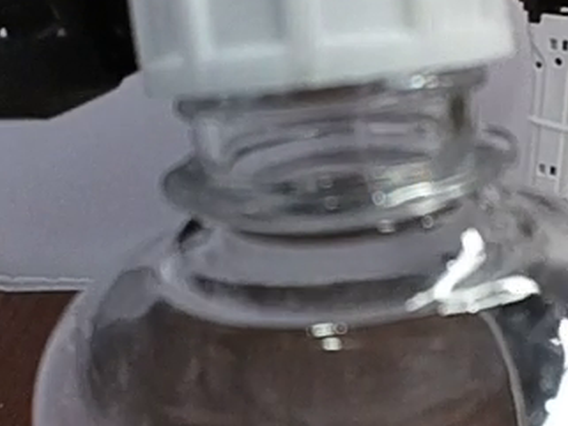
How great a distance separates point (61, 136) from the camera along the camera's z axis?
0.741 meters

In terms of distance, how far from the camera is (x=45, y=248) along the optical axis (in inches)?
32.48

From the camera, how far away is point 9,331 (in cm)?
71.0

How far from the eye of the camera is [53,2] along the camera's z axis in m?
0.097

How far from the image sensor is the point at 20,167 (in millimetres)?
770
